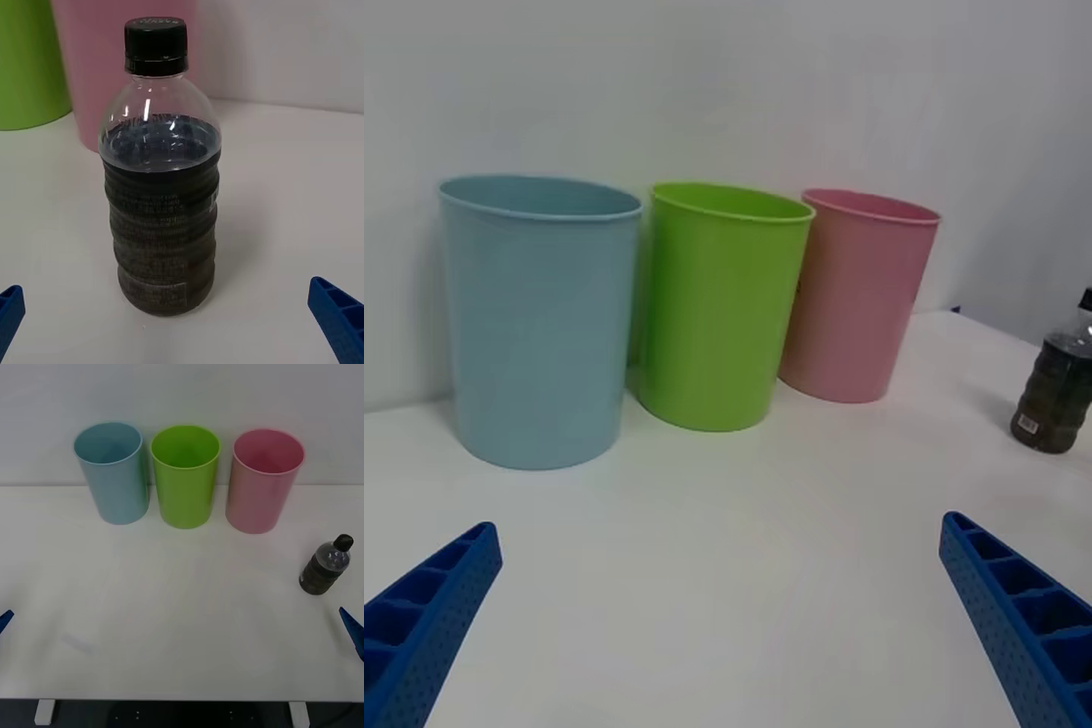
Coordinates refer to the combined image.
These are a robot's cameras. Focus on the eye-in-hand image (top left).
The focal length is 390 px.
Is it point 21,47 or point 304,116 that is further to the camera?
point 304,116

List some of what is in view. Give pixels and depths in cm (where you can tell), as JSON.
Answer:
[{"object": "pink bin", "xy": [124, 16]}, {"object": "bottle", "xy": [162, 181], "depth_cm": 19.7}]

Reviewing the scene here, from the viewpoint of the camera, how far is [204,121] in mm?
202

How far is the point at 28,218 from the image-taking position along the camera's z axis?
0.345m

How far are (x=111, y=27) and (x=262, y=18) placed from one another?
0.224 metres

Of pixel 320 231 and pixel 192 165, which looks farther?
pixel 320 231

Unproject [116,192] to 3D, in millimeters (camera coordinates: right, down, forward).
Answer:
(-36, 6, 211)

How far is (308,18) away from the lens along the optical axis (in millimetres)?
467

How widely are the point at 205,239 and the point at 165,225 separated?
0.034 metres

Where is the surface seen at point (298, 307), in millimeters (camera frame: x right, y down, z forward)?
(79, 86, 266)

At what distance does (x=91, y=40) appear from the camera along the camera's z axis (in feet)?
1.167

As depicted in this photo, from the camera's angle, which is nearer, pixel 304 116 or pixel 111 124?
pixel 111 124

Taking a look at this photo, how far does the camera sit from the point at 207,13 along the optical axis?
0.501m

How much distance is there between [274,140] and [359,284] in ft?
0.709

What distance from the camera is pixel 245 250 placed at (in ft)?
1.022

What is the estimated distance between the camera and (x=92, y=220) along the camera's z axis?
34.2cm

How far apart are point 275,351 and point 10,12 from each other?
0.426m

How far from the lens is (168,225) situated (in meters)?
0.214
